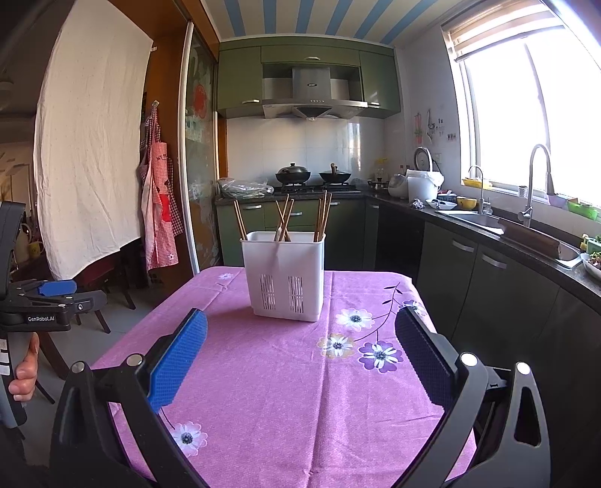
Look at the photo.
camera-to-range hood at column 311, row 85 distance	1805 mm
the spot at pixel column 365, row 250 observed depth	2044 mm
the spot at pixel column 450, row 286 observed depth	888 mm
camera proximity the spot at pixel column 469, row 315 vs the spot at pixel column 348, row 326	the spot at pixel column 348, row 326
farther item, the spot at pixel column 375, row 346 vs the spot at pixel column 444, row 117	the spot at pixel column 444, row 117
